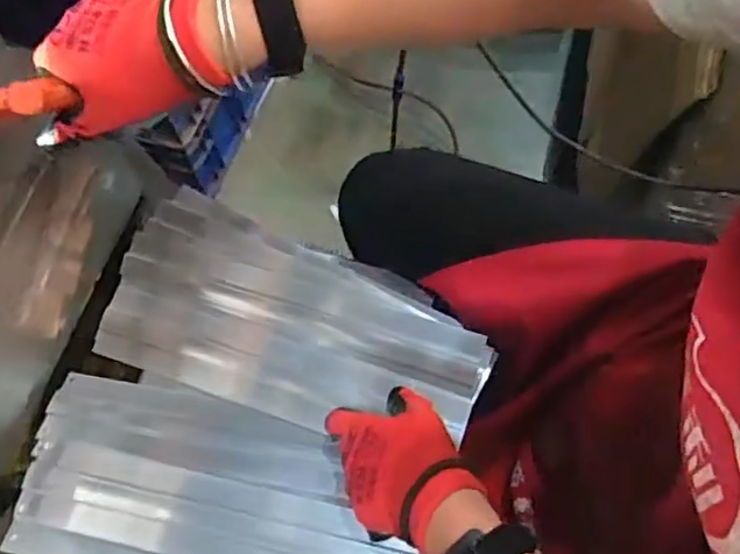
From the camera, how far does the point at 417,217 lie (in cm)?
61.4

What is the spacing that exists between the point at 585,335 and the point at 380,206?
214 mm

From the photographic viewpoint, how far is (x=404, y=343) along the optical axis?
1.853ft

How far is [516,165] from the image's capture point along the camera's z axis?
1.323 meters

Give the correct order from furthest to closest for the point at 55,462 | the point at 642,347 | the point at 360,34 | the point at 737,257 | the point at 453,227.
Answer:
the point at 453,227 → the point at 55,462 → the point at 642,347 → the point at 360,34 → the point at 737,257

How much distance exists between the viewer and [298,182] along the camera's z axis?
4.252 ft

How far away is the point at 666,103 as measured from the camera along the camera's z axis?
865mm

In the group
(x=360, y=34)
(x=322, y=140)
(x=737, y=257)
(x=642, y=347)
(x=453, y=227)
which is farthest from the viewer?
(x=322, y=140)

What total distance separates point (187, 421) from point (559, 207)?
362 millimetres

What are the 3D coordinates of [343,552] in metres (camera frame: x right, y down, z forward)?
(-0.019, 0.201, 0.507)

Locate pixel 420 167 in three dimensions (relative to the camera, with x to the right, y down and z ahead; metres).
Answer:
(0.045, -0.098, 0.612)

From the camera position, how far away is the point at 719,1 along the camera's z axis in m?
0.288

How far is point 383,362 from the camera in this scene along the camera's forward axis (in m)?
0.566

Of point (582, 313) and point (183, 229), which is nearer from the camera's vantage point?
point (582, 313)

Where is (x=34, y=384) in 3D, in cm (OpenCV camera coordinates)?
(-28.4, 9.1, 59.4)

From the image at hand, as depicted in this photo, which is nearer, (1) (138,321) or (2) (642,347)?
(2) (642,347)

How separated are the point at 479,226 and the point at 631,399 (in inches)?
7.91

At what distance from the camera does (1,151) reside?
49.8cm

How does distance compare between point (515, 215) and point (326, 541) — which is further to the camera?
point (515, 215)

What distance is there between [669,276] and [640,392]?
8.5cm

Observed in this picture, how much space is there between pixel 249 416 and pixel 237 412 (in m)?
0.012

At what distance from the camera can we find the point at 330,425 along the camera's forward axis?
527 millimetres

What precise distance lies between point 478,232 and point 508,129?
731 mm
